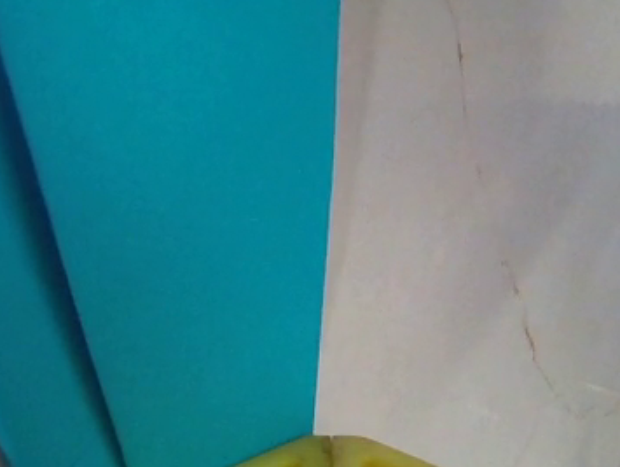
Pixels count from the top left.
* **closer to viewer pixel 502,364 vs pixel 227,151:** pixel 227,151
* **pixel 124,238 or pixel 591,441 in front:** pixel 124,238
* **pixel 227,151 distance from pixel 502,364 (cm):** 10.3
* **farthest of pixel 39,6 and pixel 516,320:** pixel 516,320
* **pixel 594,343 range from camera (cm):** 20.6
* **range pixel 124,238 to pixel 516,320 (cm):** 11.2
